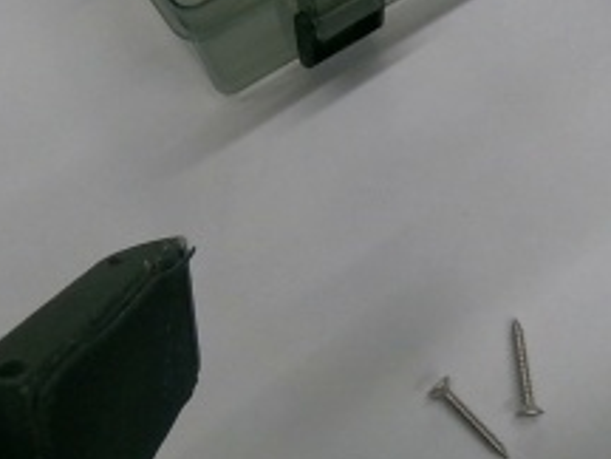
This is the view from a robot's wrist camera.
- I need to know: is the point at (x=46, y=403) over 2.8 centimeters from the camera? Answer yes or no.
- yes
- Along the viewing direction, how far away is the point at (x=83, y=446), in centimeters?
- 7.6 centimeters
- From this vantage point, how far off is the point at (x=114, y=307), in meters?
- 0.081 meters
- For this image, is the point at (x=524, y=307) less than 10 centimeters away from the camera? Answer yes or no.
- no
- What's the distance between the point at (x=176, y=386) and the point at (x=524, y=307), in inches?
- 6.3 inches
